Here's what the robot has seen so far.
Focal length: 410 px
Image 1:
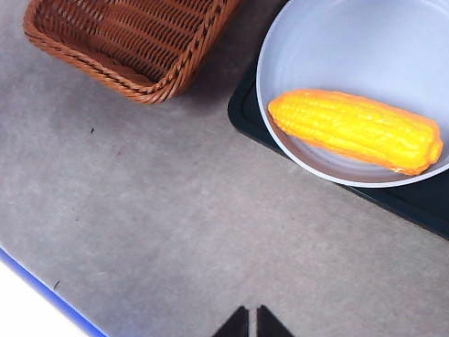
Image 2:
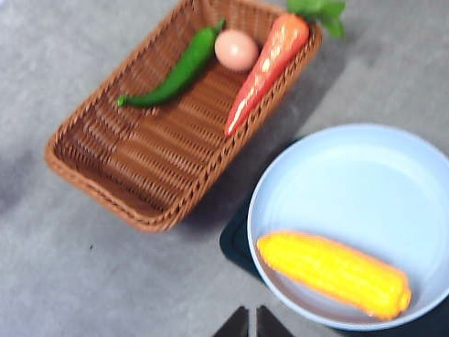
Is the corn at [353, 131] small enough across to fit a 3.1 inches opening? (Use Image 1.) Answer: yes
